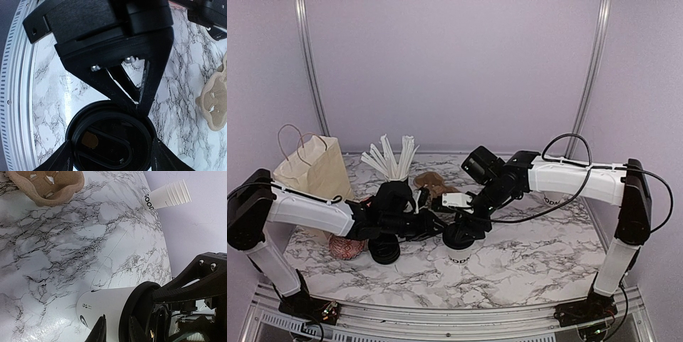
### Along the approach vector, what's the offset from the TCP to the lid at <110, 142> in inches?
0.3 inches

